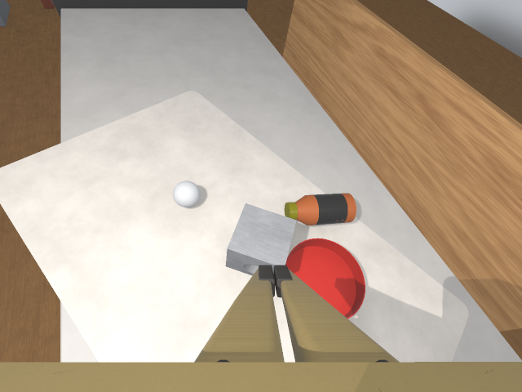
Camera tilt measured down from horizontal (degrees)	55
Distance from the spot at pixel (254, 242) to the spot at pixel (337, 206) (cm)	15.8
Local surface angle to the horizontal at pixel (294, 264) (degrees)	0
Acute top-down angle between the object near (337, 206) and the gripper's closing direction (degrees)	9
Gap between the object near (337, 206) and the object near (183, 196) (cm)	14.0
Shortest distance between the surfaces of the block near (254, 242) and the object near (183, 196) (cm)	7.9
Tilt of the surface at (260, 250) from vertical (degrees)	90
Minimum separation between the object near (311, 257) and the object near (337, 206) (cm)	2.6
